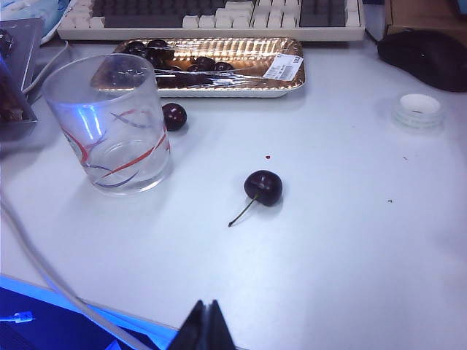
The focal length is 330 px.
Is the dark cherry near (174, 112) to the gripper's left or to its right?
left
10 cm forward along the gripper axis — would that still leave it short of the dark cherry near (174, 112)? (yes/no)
yes
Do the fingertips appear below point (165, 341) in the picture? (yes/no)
no
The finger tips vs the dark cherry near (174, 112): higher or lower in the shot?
lower
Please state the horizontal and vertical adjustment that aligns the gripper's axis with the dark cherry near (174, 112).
6.0 cm left / 3.9 cm down
